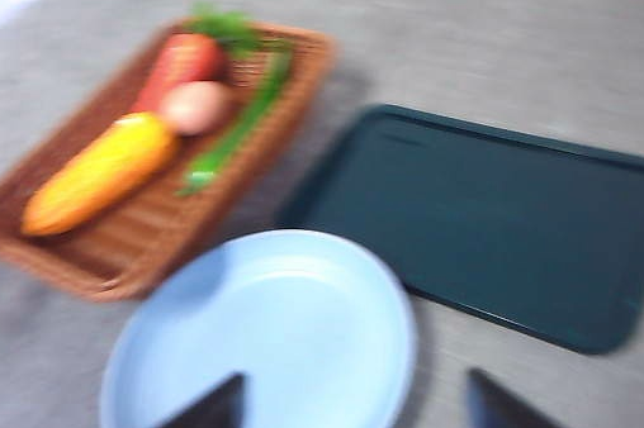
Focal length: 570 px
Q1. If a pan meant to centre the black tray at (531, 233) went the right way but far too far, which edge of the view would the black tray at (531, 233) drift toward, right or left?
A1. Left.

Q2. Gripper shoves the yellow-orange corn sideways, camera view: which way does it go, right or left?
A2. Left.

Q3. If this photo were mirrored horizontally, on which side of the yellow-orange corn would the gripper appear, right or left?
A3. Left.

